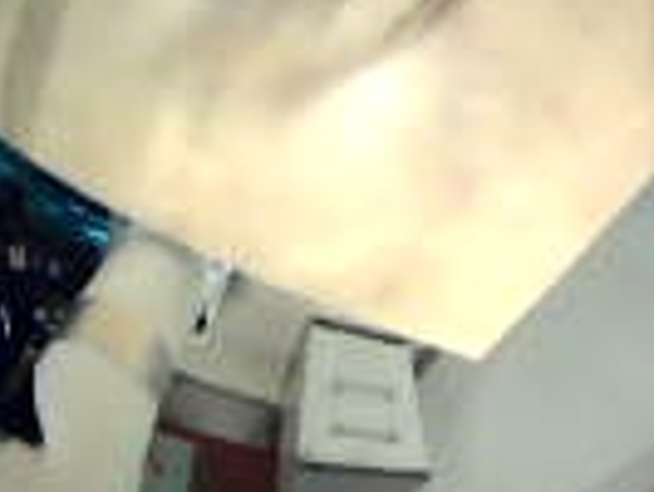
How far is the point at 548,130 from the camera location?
9.55 inches

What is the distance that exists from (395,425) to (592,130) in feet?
3.44

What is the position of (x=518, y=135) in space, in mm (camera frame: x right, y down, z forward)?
(140, -88, 250)

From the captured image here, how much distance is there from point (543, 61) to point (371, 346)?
1.15m

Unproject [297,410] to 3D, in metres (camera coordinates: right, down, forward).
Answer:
(-0.113, 0.477, 1.092)

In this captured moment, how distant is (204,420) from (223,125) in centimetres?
159.2

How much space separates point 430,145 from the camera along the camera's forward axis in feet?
0.87

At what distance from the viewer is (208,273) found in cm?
37.9

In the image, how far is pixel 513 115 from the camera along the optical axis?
24.2 cm

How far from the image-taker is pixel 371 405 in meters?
1.10

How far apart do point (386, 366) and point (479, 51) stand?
1.14m

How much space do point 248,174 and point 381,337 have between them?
1112mm

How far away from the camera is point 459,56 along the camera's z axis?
22.7 cm

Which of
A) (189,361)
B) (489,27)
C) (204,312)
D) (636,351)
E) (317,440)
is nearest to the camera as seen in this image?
(489,27)

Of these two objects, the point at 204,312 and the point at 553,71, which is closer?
the point at 553,71

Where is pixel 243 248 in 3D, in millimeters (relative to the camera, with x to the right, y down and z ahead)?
(-72, 2, 335)

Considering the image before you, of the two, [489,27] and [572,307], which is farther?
[572,307]

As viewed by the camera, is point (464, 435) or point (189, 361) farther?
point (189, 361)

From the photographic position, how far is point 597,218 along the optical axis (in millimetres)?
277

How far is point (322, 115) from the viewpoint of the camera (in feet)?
0.87

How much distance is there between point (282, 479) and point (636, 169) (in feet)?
4.34

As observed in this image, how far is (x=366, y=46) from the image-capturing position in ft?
0.77

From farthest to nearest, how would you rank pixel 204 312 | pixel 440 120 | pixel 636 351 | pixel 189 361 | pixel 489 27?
pixel 189 361 → pixel 636 351 → pixel 204 312 → pixel 440 120 → pixel 489 27
